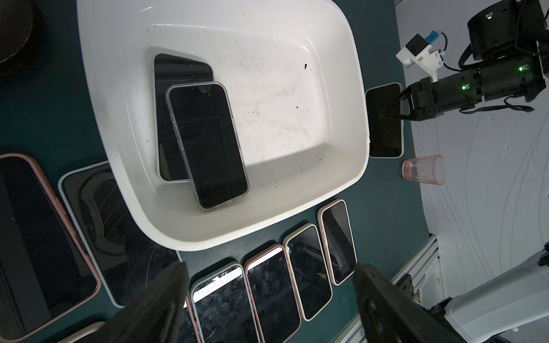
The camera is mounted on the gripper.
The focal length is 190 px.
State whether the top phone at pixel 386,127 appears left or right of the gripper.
Right.
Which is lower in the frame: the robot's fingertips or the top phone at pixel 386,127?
The robot's fingertips.
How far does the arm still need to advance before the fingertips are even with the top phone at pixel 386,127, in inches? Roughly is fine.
Around 13 inches.
